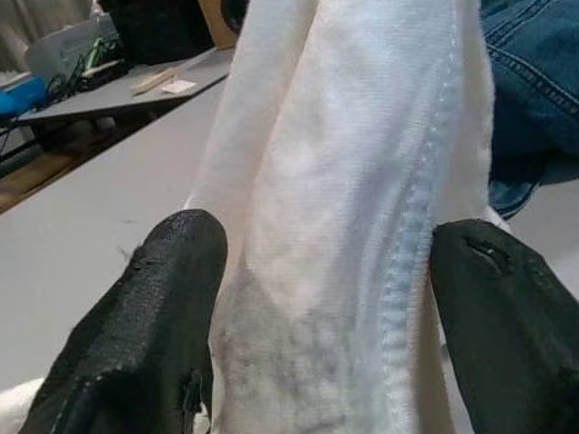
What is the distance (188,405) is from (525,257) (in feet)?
0.184

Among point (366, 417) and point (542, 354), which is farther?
point (366, 417)

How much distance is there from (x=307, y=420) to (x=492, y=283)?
0.140ft

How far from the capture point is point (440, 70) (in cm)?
9.7

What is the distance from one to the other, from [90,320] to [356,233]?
1.92 inches

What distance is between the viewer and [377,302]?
94 millimetres

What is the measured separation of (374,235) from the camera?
0.308 ft

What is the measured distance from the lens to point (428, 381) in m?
0.096

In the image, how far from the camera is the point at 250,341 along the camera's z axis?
9.6 cm

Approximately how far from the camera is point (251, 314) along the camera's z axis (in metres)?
0.096

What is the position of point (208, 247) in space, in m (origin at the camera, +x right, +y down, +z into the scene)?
(-0.014, 0.005, 0.085)

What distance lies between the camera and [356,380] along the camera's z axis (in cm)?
9.2

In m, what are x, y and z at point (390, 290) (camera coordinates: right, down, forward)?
(0.019, 0.014, 0.095)

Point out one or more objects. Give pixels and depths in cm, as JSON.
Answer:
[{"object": "white cloth", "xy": [344, 152], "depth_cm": 9.3}]

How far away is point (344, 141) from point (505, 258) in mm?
36

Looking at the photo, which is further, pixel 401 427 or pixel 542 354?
pixel 401 427

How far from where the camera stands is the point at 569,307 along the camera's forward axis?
0.221 ft

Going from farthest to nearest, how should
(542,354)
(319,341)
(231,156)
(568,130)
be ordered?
(568,130), (231,156), (319,341), (542,354)
